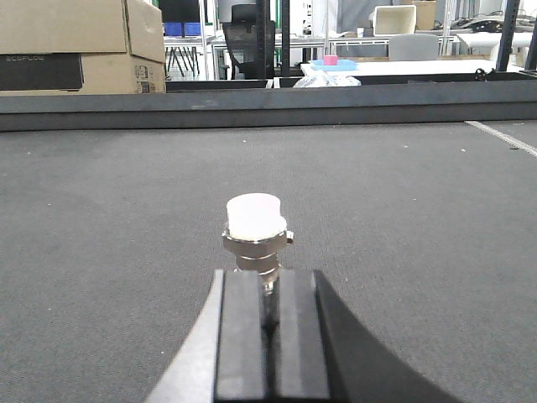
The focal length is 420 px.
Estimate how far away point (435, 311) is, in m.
0.342
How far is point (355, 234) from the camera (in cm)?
46.7
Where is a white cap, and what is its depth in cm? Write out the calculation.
Location: (254, 218)
Edge pixels: (228, 220), (280, 213)
Size in pixels = sqrt((280 - 228)^2 + (220 - 213)^2) = 52 px
Physical size: about 3.8 cm
Distance from the camera = focal length * physical size / size in pixels = 420 * 3.8 / 52 = 30.7 cm
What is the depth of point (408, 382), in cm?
7.1
